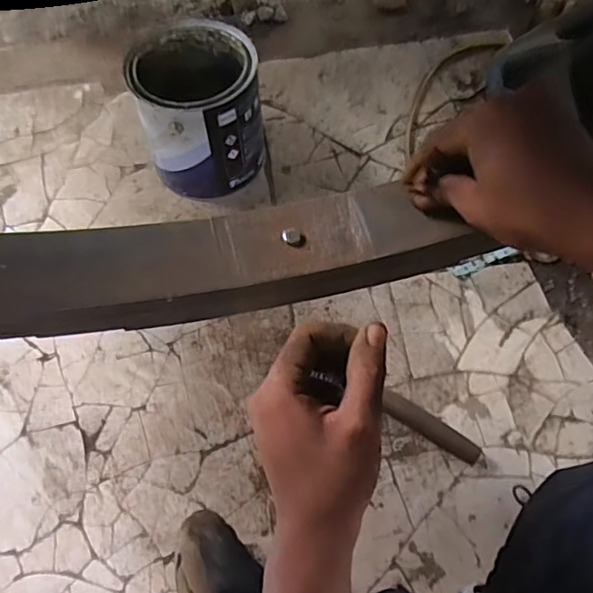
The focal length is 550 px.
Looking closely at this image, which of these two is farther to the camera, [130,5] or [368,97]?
[130,5]

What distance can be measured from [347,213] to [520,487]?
329 millimetres

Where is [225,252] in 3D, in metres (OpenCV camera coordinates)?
(-0.049, -0.030, 0.375)

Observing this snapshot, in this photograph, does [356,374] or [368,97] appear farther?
[368,97]

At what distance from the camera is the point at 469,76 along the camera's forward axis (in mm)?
767

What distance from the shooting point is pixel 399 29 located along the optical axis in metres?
0.818

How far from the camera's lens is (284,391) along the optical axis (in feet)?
1.006

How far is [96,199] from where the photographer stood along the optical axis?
694mm

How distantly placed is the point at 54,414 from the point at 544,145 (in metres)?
0.520

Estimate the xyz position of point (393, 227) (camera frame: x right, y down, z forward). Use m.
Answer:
(0.069, -0.049, 0.388)

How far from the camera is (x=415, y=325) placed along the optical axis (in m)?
0.622

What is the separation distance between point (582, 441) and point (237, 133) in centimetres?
49.3

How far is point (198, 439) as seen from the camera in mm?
565

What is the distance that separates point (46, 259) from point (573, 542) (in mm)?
412

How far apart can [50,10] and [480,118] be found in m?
0.771

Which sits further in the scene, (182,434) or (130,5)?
(130,5)

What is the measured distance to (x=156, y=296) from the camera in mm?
354

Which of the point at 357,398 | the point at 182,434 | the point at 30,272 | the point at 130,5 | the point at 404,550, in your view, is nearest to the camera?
the point at 357,398

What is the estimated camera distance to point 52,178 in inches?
27.84

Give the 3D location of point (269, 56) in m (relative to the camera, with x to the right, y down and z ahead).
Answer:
(-0.040, -0.358, 0.818)

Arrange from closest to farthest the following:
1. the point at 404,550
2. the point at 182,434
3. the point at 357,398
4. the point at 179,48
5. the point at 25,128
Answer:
the point at 357,398 → the point at 404,550 → the point at 182,434 → the point at 179,48 → the point at 25,128

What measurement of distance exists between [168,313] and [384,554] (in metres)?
0.319

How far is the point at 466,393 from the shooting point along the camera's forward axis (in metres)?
0.584
